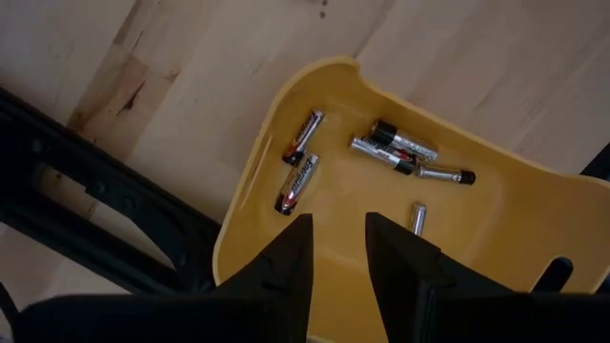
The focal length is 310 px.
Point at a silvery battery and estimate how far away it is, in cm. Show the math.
Location: (401, 160)
Opposite edges: (351, 141), (414, 166)
Size in pixels = √((414 - 351)² + (166 - 141)²) = 68 px
Actual size ≈ 4.9 cm
Depth = focal length · actual size / size in pixels = 310 · 4.9 / 68 = 22.3 cm
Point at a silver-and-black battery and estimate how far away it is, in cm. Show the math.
Location: (386, 133)
Opposite edges: (372, 127), (436, 155)
Size in pixels = √((436 - 372)² + (155 - 127)²) = 70 px
Actual size ≈ 5.2 cm
Depth = focal length · actual size / size in pixels = 310 · 5.2 / 70 = 23.0 cm
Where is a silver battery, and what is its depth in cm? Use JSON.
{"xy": [417, 212], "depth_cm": 23.5}
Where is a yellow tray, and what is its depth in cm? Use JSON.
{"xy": [524, 218], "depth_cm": 22.0}
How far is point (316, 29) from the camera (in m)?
0.207
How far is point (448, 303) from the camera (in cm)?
5.3
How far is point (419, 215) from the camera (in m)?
0.236
